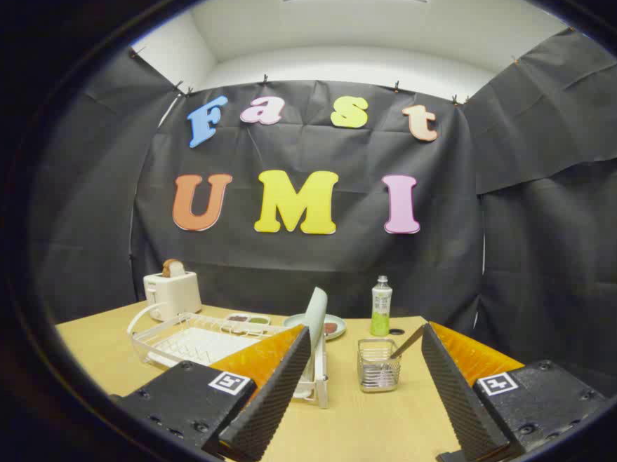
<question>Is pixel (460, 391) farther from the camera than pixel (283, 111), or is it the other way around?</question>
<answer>pixel (283, 111)</answer>
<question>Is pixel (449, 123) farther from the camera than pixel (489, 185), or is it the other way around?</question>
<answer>pixel (449, 123)</answer>
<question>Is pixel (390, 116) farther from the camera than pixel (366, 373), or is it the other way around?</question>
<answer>pixel (390, 116)</answer>
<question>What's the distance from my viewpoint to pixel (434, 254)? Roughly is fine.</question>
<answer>around 91 cm</answer>
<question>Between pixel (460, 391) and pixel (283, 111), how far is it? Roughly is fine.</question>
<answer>around 132 cm</answer>
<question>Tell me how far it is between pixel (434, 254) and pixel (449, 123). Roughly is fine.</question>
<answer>around 88 cm</answer>
